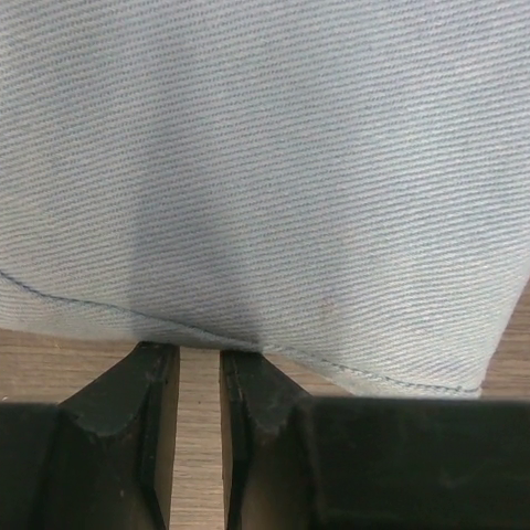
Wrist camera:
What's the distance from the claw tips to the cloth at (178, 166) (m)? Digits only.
0.057
